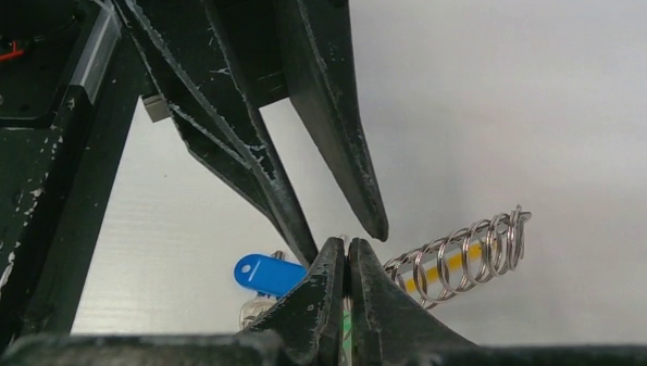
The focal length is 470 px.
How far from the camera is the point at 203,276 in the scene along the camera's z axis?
0.898 feet

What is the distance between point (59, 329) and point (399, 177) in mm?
224

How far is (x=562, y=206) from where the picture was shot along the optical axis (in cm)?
31.3

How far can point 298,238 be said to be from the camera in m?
0.15

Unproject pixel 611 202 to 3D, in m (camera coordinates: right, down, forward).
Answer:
(0.205, 0.014, 0.317)

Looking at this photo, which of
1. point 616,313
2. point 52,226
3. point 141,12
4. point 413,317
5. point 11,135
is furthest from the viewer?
point 11,135

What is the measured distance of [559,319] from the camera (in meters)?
0.27

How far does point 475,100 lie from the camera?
1.213ft

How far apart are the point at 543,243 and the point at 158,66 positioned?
9.96 inches

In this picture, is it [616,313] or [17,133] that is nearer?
[616,313]

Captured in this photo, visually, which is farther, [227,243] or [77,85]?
[77,85]

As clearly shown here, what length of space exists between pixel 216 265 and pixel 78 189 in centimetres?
11.6

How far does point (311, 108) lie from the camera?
16.4cm

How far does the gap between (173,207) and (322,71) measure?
0.622ft

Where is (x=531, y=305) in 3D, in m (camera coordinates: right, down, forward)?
(0.125, 0.074, 0.270)

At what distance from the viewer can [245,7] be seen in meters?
0.16

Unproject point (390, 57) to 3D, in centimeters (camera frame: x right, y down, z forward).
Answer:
(5.8, -10.6, 39.4)

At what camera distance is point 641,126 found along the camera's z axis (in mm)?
363

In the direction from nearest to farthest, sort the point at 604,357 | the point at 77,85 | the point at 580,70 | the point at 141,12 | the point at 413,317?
the point at 604,357 < the point at 413,317 < the point at 141,12 < the point at 77,85 < the point at 580,70

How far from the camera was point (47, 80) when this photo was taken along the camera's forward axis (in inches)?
13.48

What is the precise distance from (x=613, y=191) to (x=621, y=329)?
106mm

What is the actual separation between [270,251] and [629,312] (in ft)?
0.73

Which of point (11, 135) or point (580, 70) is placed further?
point (580, 70)
